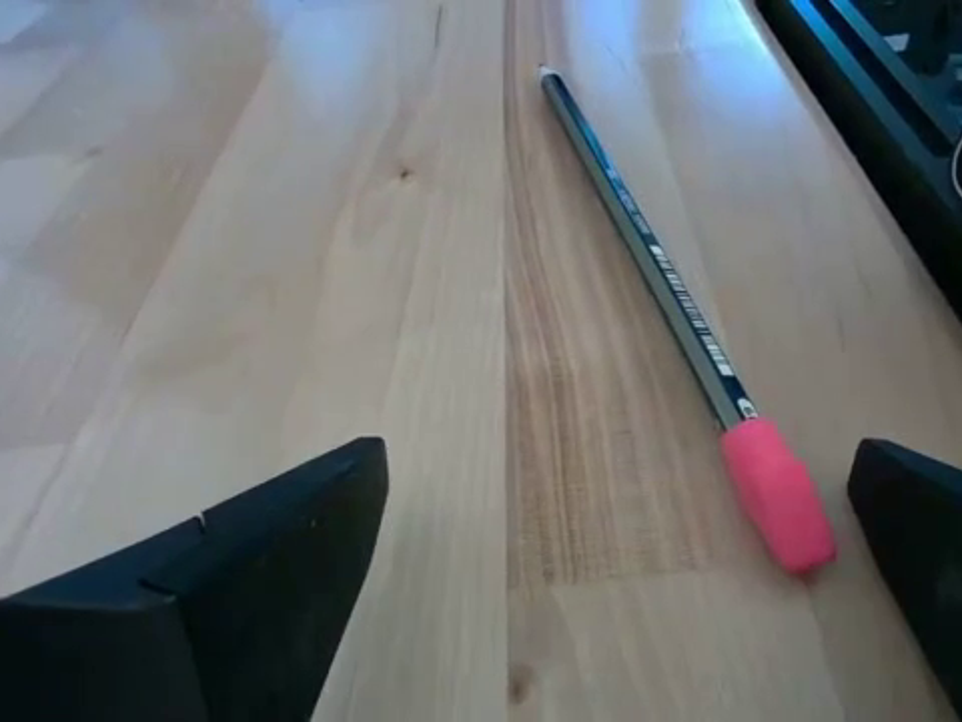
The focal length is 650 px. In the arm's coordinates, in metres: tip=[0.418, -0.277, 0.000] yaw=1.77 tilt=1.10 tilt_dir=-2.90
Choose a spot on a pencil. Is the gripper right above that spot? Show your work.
Pencil: pixel (670, 317)
Where the gripper would land: (619, 508)
Offset right in the picture ≈ 0.013 m
Offset up in the picture ≈ 0.041 m
Picture right, in the arm's axes = (cos(yaw), sin(yaw)) = (cos(1.77), sin(1.77)) = (-0.198, 0.980)
Picture up, in the arm's axes = (-sin(yaw), cos(yaw)) = (-0.980, -0.198)
Move = offset right × picture right + offset up × picture up = 0.013 × (-0.198, 0.980) + 0.041 × (-0.980, -0.198) = (-0.043, 0.005) m
Goal = tip + move = (0.418, -0.277) + (-0.043, 0.005) = (0.375, -0.272) m
Length of the move = √((-0.043)² + 0.005²) = 0.043 m
Lined up (within 0.02 m)? 0.043 ≥ 0.02, so no
